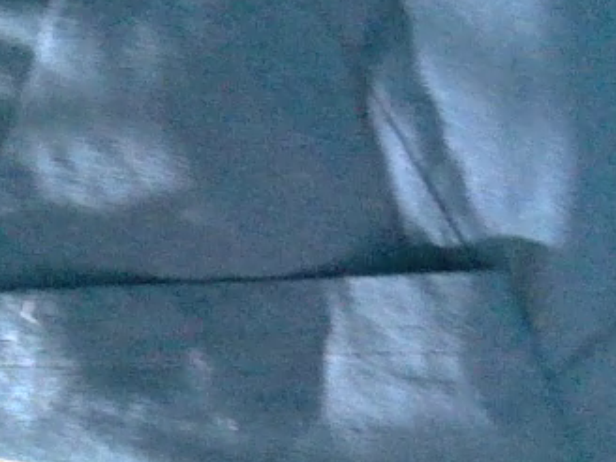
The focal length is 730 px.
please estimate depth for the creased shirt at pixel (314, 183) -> 172 millimeters from the camera.
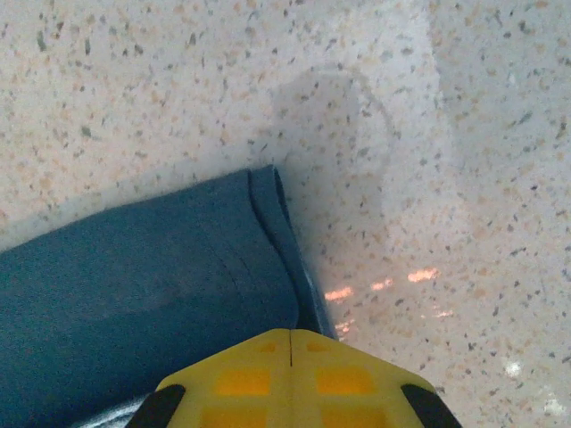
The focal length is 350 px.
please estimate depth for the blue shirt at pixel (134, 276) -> 131 millimeters from the camera.
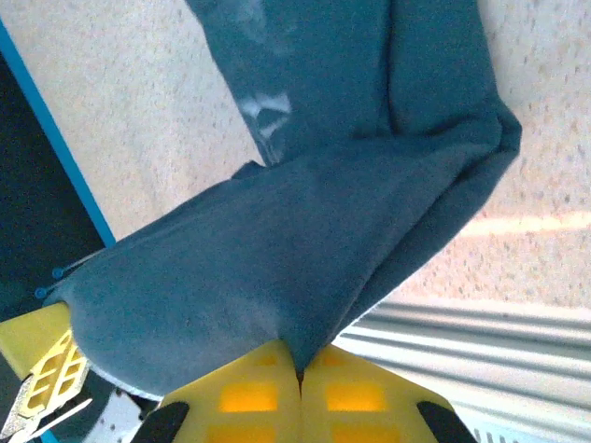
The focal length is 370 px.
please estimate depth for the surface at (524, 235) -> 242 millimeters from the camera.
